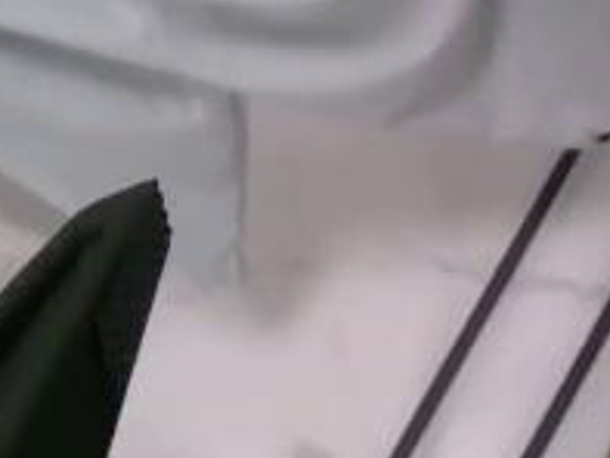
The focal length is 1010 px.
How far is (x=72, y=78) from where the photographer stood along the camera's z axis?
0.710 metres

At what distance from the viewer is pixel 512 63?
0.764 metres

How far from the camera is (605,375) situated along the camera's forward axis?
41.94 inches

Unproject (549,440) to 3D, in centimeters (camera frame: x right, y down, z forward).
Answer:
(27.1, 23.6, 107.8)

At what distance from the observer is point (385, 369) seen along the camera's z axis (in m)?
1.232

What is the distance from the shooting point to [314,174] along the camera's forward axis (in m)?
1.400

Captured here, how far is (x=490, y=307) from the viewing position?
1.181m

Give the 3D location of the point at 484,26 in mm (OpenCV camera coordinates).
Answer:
(130, -144, 710)

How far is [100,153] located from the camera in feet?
2.551

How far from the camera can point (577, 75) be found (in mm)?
774

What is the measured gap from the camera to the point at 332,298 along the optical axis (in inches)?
51.61

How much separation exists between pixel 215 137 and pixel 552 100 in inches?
10.66

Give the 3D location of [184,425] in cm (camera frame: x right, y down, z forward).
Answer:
(-15.3, 26.3, 137.0)
